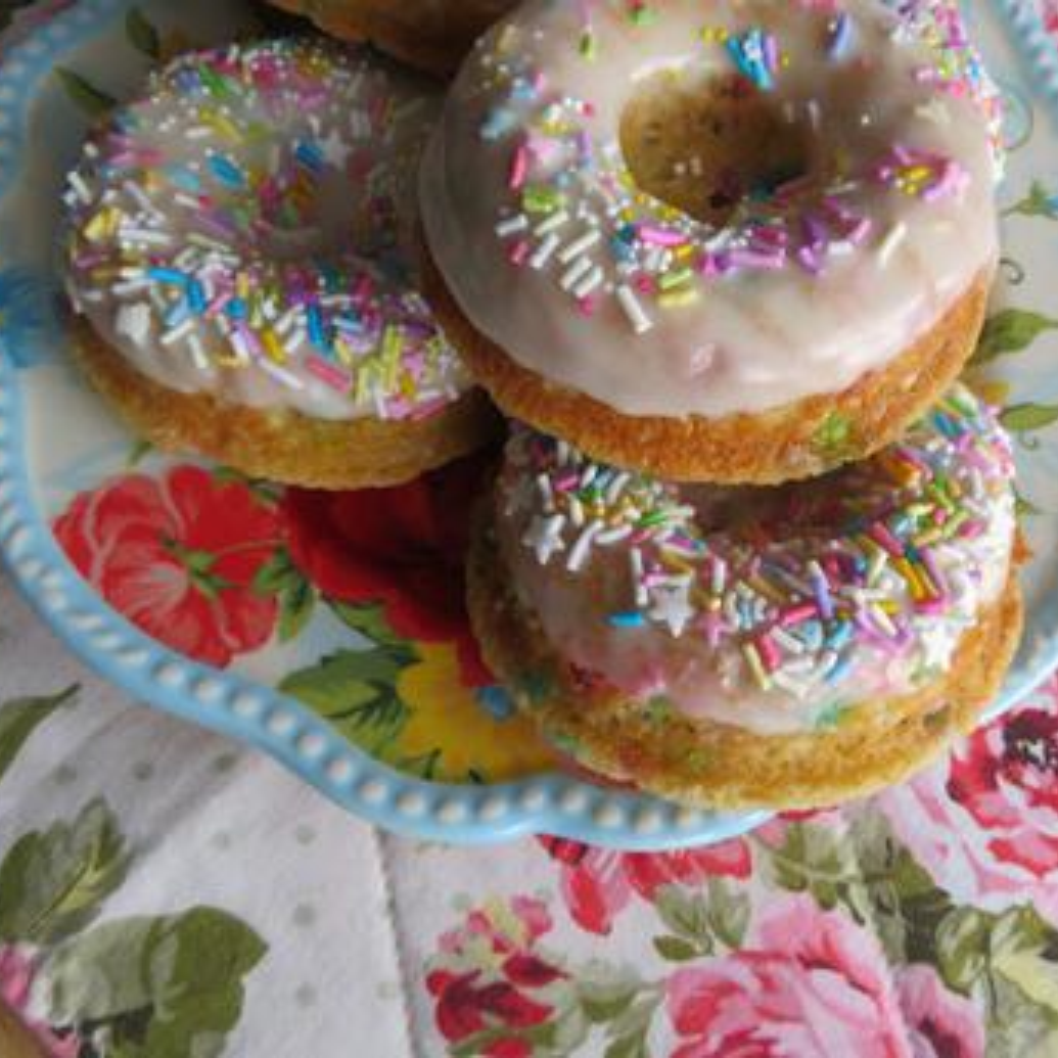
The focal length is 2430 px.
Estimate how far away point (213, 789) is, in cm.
36.7
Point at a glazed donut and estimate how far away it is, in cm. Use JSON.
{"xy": [752, 608], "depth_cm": 34.7}
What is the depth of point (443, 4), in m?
0.387
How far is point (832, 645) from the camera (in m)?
0.345
